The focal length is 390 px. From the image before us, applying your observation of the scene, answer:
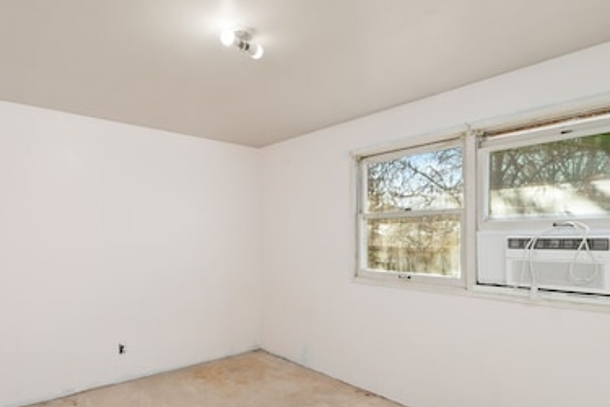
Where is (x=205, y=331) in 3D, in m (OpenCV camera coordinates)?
(-1.07, 1.36, 3.88)

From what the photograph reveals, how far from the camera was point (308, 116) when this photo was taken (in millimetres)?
3496

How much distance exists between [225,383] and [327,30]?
2.88 metres

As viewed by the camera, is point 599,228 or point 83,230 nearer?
point 599,228

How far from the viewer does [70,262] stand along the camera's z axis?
2.99 metres

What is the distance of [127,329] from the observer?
328 centimetres

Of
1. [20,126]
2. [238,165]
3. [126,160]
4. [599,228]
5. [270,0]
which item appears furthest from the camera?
[238,165]

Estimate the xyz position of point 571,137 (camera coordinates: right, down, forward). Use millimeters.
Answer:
(1519, -357, 2561)

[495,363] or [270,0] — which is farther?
[495,363]

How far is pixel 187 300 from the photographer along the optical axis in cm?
376

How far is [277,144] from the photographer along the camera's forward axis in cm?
435

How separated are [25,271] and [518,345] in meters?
3.54

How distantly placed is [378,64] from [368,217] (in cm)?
141

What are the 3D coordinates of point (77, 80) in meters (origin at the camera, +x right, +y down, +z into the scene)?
(-1.54, -0.81, 2.51)

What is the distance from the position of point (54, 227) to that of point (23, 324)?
0.80 m

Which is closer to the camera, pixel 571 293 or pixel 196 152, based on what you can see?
pixel 571 293

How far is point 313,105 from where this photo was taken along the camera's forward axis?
10.5ft

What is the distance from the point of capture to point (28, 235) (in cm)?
278

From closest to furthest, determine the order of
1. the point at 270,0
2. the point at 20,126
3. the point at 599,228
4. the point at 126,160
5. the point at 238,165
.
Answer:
the point at 270,0 → the point at 599,228 → the point at 20,126 → the point at 126,160 → the point at 238,165

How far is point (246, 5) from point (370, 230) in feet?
7.36

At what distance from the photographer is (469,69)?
2688 mm

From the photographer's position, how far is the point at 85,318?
9.92ft

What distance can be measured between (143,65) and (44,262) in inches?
70.2
